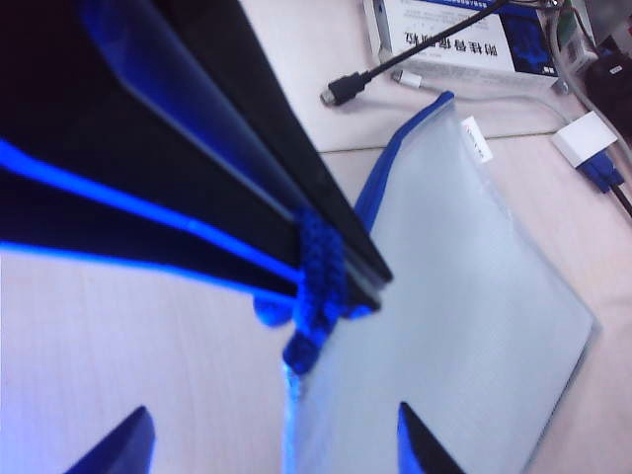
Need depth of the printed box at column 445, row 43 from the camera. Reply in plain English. Relative to the camera, the printed box at column 445, row 43 sits at a depth of 43.0 centimetres.
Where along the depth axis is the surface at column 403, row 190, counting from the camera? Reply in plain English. From the viewpoint of this photo, the surface at column 403, row 190 is 38.2 centimetres away.
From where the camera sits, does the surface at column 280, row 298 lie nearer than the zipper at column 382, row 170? yes
